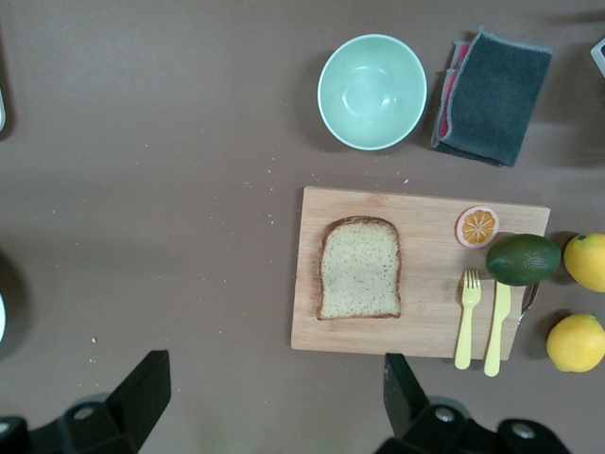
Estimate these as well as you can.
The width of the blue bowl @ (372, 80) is 0.119 m.
